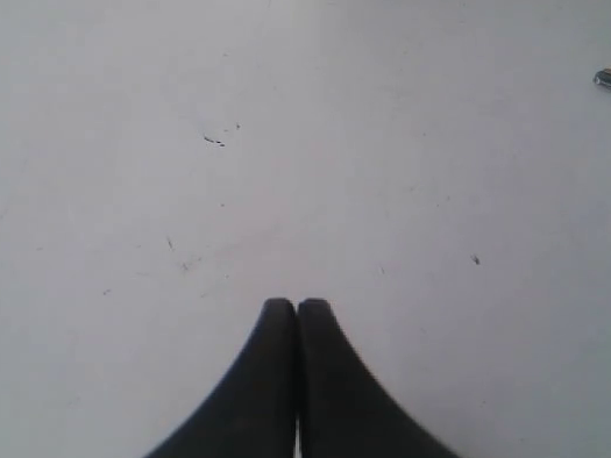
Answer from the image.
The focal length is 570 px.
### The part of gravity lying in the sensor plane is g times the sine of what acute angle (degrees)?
37°.

